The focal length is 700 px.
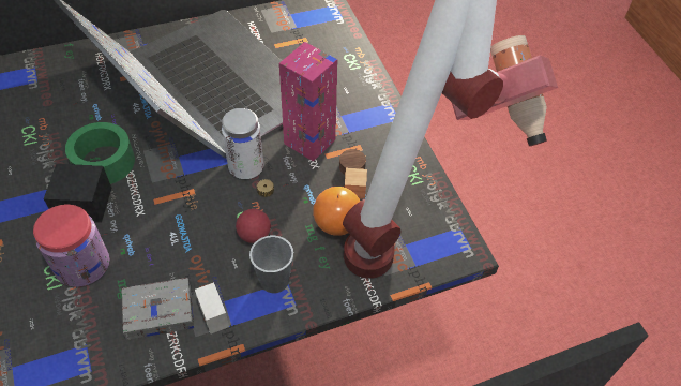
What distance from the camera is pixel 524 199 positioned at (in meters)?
2.086

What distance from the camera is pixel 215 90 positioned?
136.2 centimetres

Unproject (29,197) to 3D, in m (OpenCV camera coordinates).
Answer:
(-0.527, 0.009, 1.216)

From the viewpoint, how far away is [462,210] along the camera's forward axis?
4.008ft

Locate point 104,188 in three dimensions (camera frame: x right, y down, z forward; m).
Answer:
(-0.395, -0.008, 1.195)

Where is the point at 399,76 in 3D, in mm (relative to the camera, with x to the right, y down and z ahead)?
(204, -398, 2390)

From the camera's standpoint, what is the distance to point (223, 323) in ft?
3.484

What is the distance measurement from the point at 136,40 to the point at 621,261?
1.419 meters

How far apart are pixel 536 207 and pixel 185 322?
1.316 meters

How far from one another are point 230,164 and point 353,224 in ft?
0.919

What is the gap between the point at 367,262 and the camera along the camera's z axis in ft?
3.652

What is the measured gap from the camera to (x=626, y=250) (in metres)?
1.985

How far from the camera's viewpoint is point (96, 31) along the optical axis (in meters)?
1.267

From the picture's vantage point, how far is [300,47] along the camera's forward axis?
3.826 ft

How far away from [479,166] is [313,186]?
103.5 centimetres

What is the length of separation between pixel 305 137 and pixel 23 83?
573mm

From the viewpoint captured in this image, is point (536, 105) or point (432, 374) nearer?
point (536, 105)

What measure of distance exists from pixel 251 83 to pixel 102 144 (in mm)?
299

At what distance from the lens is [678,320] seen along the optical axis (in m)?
1.852
